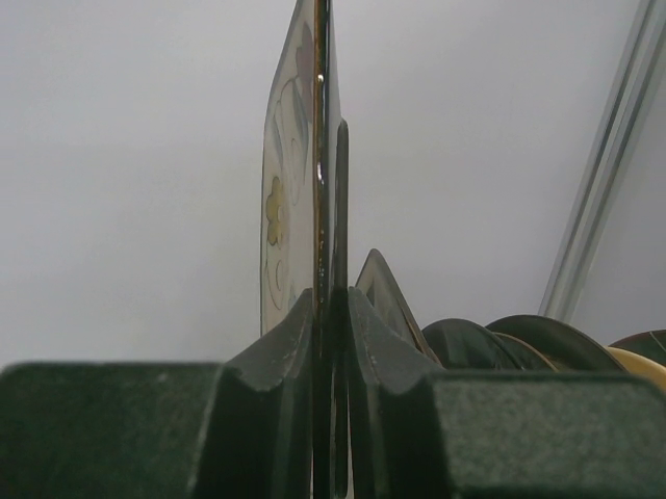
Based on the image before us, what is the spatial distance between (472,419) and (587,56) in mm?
579

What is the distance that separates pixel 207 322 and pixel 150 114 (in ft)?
0.853

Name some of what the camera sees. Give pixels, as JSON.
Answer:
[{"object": "floral plate", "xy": [291, 198]}]

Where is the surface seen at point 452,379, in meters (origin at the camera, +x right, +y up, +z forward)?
(0.010, -0.010, 0.034)

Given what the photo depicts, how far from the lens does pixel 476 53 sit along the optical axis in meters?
0.455

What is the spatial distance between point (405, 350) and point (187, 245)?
44.4 cm

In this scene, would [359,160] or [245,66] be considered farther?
[359,160]

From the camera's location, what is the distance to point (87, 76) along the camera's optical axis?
0.409 metres

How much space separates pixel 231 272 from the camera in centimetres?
50.9

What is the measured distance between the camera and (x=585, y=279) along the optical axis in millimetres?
544

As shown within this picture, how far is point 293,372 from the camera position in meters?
0.072

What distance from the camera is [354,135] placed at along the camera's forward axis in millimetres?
472

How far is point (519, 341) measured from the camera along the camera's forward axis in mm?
231

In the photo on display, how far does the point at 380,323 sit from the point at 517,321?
0.645 feet

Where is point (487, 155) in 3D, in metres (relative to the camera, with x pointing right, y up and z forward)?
(0.191, 0.124, 0.502)

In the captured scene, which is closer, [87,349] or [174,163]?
[174,163]

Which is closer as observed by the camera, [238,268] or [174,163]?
[174,163]

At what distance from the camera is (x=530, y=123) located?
494mm
